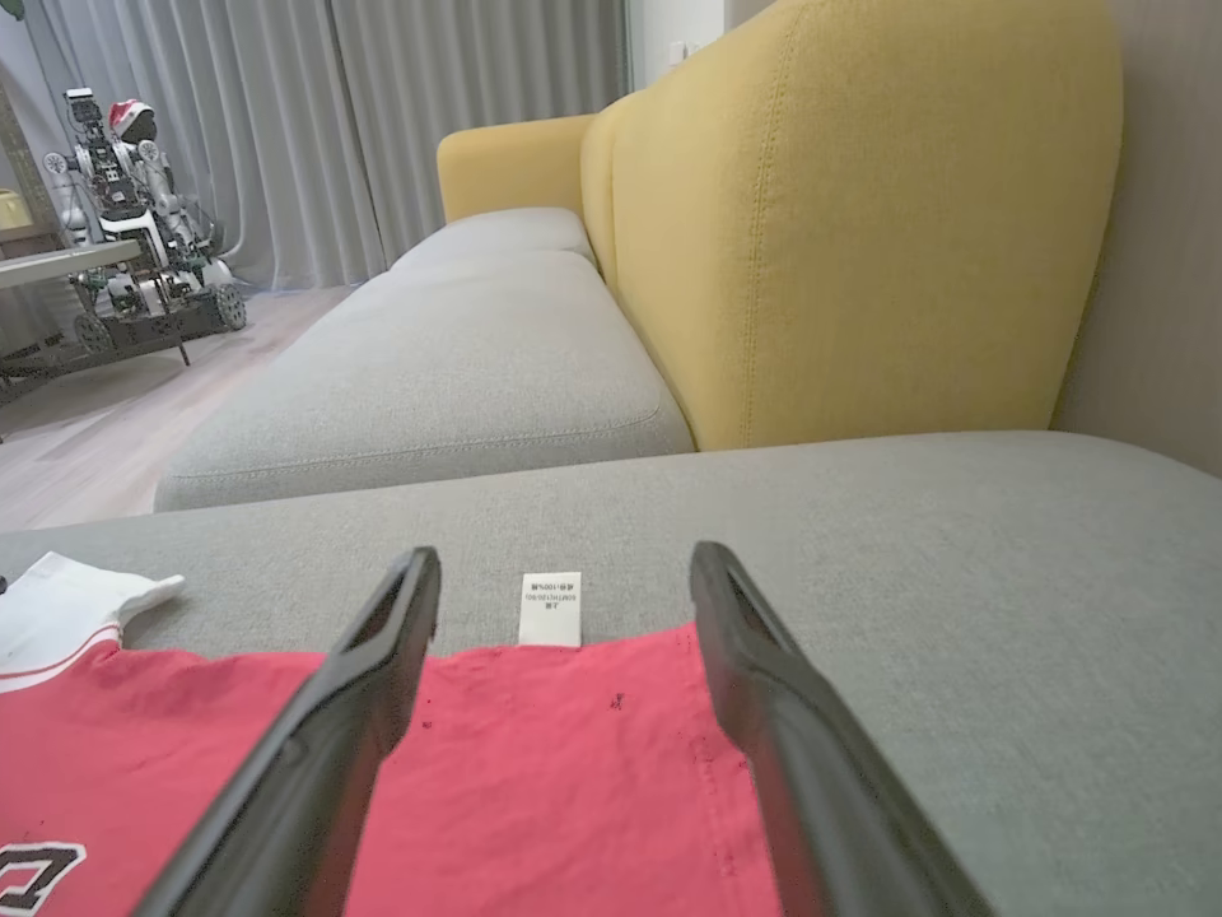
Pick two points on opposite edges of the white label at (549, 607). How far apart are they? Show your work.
Actual size ≈ 3.3 cm
Endpoints: (549, 573), (549, 646)
Apparent size = 646 - 573 = 73 px
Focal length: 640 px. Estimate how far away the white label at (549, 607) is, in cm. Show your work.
Distance = focal length × actual size / apparent size = 640 × 3.3 / 73 = 28.9 cm
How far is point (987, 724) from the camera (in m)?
0.22
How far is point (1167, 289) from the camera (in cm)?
45.2
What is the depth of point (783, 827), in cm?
7.0
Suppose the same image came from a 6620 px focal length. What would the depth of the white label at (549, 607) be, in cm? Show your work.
Distance = focal length × actual size / apparent size = 6620 × 3.3 / 73 = 299.3 cm
